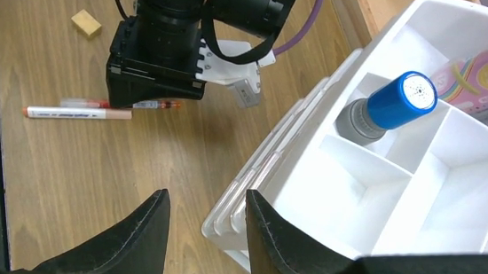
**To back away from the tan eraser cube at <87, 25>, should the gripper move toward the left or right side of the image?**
right

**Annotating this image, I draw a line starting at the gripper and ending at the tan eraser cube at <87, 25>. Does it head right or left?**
left

